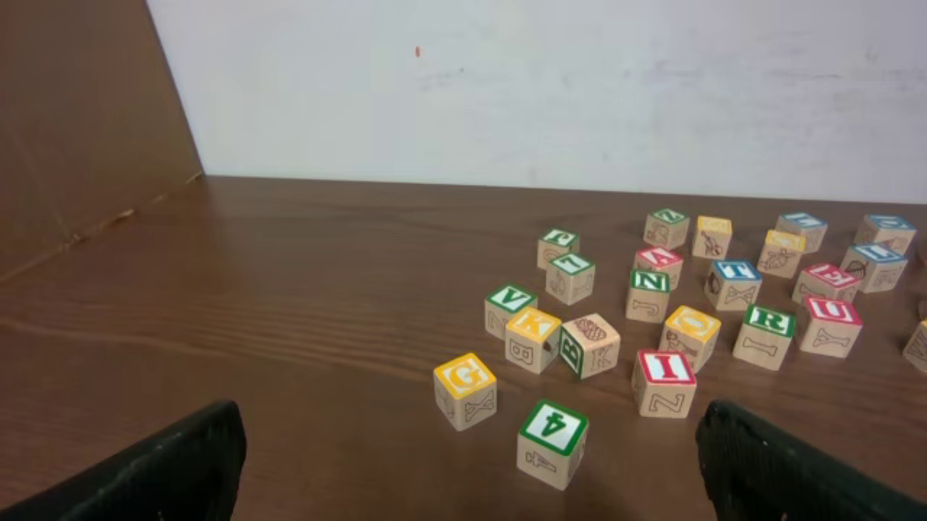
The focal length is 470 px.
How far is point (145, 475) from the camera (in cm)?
7.0
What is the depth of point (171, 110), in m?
0.637
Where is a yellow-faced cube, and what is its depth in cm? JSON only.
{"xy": [465, 381], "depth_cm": 28.8}
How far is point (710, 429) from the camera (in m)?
0.088
